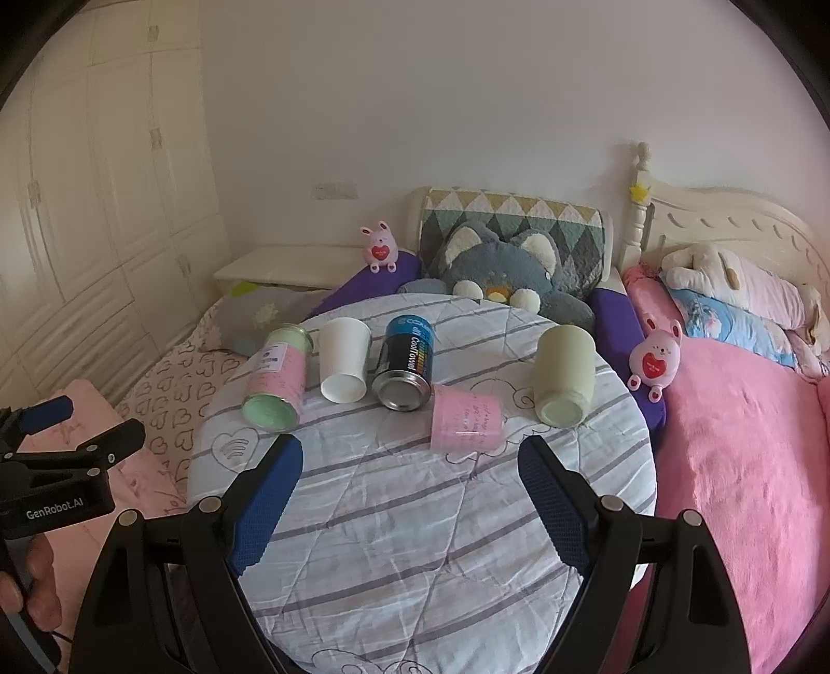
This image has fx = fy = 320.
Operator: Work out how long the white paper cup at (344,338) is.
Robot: Maybe 0.105 m.
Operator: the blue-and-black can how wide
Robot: Looks like 0.058 m.
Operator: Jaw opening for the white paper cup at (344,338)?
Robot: Somewhere near 0.055 m.
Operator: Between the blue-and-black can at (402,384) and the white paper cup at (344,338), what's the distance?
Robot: Estimated: 0.094 m.
